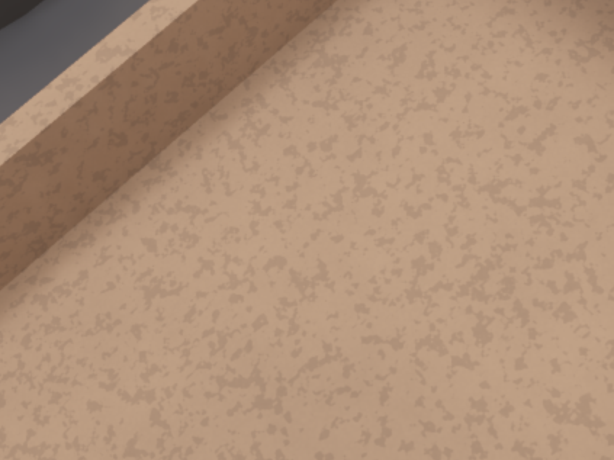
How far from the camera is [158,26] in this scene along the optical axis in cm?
17.3

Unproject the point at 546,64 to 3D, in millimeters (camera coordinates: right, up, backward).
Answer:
(47, 33, -179)

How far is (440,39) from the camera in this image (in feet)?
0.618

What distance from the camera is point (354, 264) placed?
0.172m

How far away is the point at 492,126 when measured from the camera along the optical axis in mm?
177

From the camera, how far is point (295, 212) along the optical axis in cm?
18.0

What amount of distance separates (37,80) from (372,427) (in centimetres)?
11.6

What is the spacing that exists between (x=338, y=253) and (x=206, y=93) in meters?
0.046

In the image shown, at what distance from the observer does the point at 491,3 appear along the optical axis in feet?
0.620

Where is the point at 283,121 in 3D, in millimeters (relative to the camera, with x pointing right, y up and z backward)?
(-5, 22, -190)

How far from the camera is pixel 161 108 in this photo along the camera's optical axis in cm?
18.6

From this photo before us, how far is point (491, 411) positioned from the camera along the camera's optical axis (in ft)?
0.506
